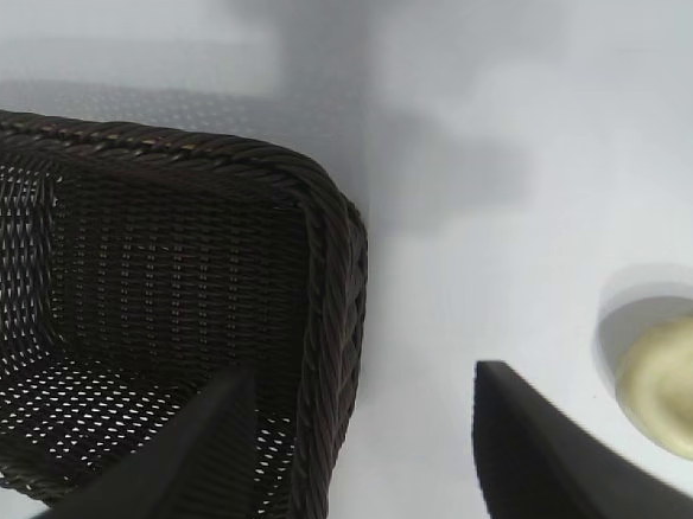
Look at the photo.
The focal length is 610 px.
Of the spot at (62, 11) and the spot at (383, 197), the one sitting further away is the spot at (62, 11).
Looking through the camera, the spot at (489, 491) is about 11.1 cm away.
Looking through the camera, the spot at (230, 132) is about 36.1 cm away.
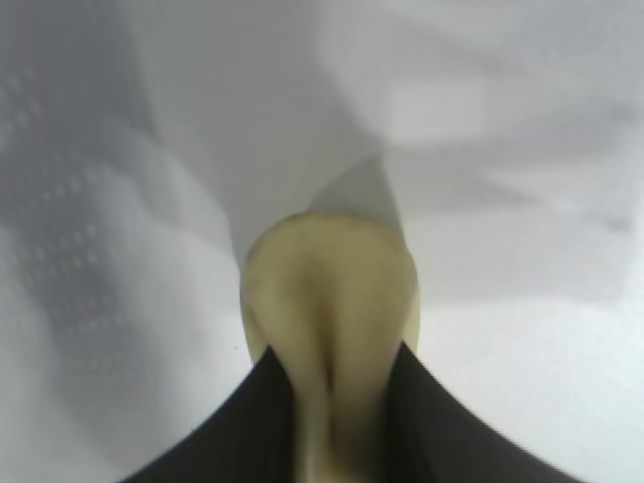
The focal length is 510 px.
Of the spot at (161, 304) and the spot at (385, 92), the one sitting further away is the spot at (161, 304).
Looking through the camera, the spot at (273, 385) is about 8.9 cm away.
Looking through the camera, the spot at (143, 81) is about 14.3 cm away.
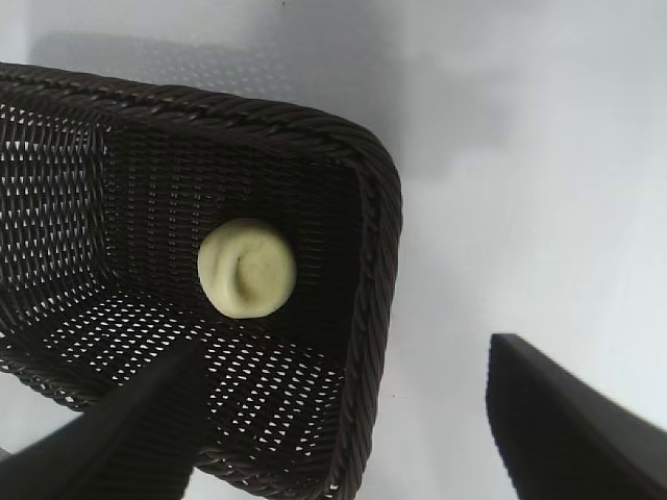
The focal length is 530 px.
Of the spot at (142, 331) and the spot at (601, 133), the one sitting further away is the spot at (142, 331).
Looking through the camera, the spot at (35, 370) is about 32.9 cm away.
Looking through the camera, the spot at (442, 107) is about 29.7 cm away.
